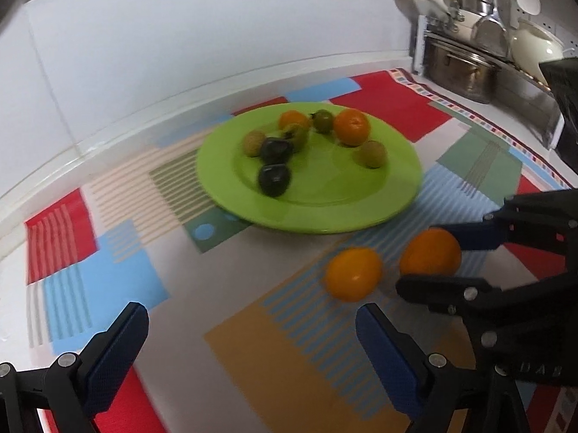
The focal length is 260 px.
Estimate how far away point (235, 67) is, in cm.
29.6
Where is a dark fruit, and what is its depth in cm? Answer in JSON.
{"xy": [273, 177], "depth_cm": 20.6}
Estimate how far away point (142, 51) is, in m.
0.220
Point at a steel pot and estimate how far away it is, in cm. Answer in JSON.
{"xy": [443, 59], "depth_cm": 37.8}
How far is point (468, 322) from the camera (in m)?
0.078
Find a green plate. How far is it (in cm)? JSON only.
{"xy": [333, 194], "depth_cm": 21.4}
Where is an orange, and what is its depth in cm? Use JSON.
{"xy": [354, 272], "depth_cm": 14.1}
